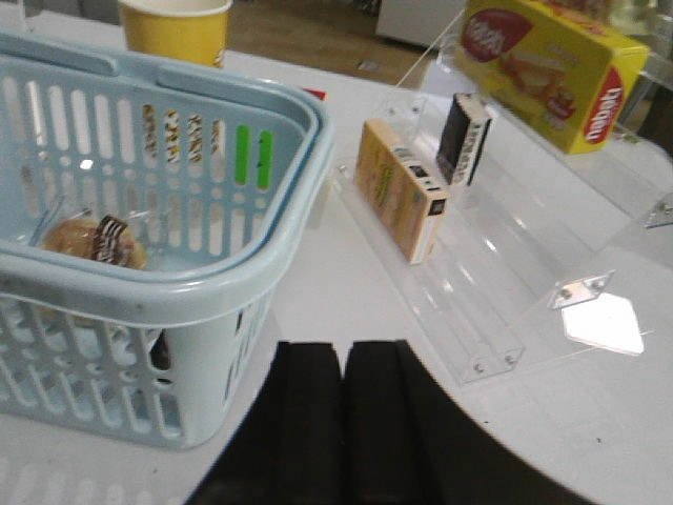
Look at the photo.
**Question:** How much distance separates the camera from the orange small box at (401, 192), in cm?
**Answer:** About 51.8 centimetres

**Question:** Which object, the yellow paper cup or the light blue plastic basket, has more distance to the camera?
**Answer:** The yellow paper cup

